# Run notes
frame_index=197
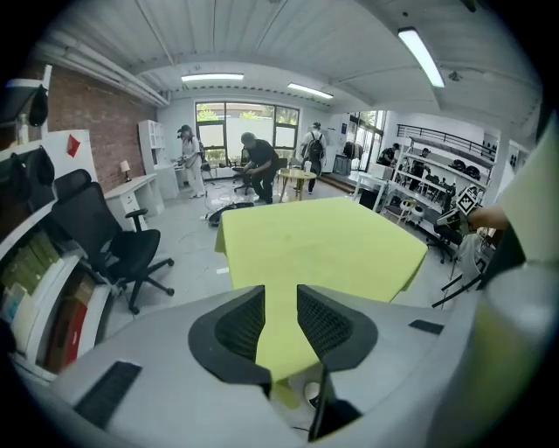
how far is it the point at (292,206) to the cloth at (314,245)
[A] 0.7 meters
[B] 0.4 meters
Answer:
[B]
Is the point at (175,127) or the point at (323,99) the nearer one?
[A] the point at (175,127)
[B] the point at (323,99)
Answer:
[A]
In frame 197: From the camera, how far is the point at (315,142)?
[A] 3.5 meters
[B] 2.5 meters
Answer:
[A]
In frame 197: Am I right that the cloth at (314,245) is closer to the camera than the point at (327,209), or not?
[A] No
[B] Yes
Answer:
[B]
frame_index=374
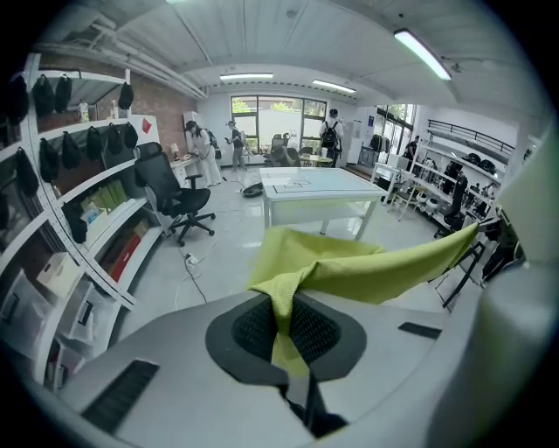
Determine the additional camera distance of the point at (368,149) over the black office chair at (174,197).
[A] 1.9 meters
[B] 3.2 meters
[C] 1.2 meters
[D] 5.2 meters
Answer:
[D]
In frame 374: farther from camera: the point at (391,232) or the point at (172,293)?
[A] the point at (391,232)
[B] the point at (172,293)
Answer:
[A]
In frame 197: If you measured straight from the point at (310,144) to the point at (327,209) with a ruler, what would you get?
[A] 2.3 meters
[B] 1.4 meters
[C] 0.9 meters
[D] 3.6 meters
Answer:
[D]
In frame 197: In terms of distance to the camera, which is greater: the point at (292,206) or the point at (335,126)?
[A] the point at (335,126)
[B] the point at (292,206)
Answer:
[A]
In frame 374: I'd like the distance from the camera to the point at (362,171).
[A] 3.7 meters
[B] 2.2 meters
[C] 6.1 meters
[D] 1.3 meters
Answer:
[C]
